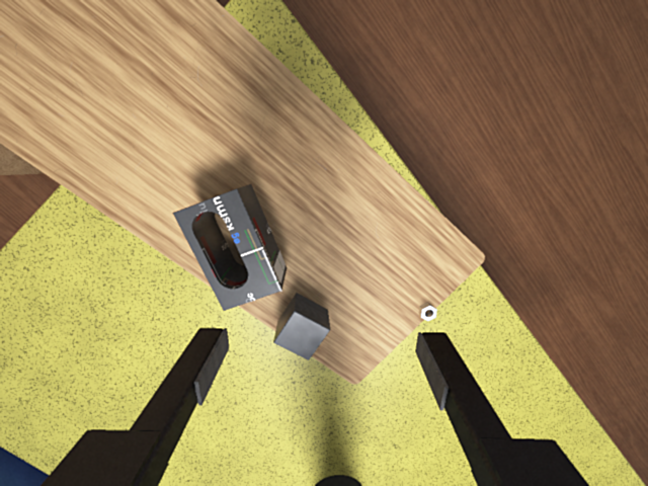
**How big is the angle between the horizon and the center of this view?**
About 74°

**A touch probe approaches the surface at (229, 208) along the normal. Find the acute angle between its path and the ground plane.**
About 90°

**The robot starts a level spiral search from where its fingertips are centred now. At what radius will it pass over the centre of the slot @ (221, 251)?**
About 93 mm

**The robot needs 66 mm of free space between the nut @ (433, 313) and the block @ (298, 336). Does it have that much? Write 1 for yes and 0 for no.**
1

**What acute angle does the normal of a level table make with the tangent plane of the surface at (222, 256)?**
About 0°

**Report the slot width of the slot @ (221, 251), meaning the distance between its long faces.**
About 33 mm

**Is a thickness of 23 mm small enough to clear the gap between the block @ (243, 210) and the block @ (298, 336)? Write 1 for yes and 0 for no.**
1

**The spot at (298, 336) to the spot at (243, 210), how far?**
About 159 mm

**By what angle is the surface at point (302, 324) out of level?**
About 0°

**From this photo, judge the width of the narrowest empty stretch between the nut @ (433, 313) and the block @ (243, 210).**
About 184 mm

